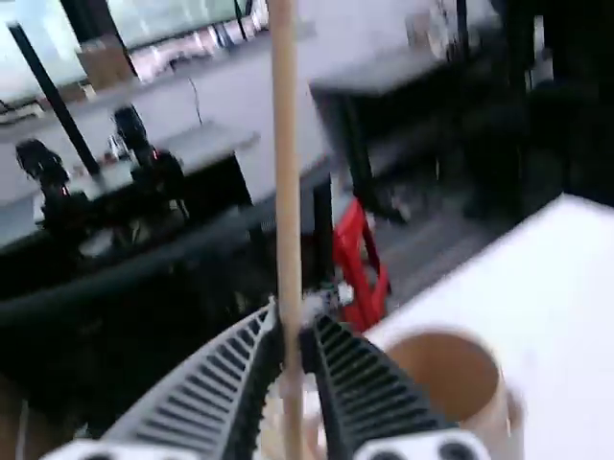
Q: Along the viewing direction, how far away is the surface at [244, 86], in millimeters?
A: 2155 millimeters.
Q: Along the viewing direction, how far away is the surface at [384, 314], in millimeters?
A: 1757 millimeters.
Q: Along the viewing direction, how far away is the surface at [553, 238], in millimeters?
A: 606 millimeters.
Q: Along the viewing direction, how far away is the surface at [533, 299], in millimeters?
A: 520 millimeters.
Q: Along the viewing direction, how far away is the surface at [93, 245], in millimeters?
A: 1259 millimeters.
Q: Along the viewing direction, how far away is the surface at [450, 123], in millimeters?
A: 2558 millimeters.
